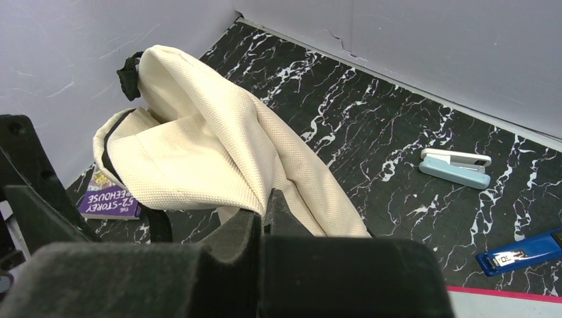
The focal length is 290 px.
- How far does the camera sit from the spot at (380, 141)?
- Looks like 21.6 inches.
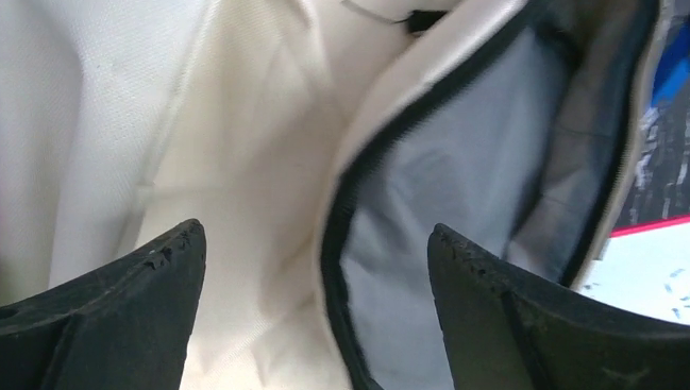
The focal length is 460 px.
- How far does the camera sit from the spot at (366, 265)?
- Looks like 7.1 inches.
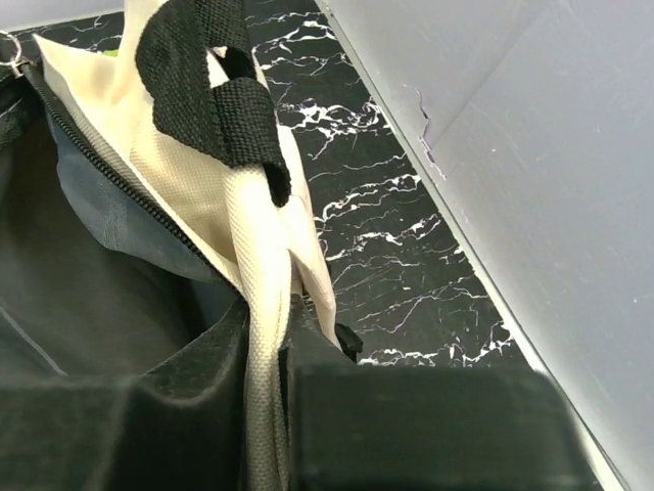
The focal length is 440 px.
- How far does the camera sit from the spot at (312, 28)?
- Looks like 25.4 inches.
